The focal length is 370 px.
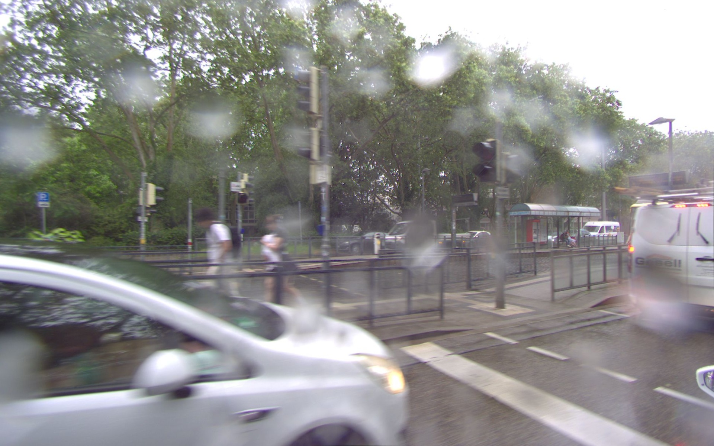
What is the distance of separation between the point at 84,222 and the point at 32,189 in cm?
385

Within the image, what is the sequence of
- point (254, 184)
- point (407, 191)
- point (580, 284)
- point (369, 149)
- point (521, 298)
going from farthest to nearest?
point (369, 149), point (407, 191), point (254, 184), point (580, 284), point (521, 298)

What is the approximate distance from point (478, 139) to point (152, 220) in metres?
24.1

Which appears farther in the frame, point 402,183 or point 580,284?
point 402,183

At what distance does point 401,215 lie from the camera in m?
37.0

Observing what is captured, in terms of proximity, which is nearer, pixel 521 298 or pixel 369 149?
pixel 521 298

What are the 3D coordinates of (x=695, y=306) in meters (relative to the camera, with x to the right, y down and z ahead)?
(5.06, 1.17, 5.52)

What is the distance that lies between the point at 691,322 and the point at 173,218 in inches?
1072

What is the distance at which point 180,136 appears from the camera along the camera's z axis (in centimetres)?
4694

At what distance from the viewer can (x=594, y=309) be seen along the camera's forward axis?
6.58 metres

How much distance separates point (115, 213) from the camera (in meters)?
24.5

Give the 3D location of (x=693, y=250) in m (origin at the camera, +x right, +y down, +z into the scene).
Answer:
(5.05, 0.36, 5.54)

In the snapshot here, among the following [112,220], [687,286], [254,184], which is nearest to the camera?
[687,286]

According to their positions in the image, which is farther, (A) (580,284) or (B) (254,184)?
(B) (254,184)

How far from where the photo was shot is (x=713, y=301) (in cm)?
533

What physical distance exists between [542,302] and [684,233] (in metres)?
2.52

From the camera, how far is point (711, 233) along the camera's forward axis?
5.39m

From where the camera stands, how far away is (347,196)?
3314 centimetres

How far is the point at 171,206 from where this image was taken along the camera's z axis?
25921mm

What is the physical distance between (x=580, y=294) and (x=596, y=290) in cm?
39

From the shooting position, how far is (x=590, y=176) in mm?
40819

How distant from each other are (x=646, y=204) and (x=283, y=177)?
88.9ft

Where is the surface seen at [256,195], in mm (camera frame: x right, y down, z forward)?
(-8960, -2521, 31649)
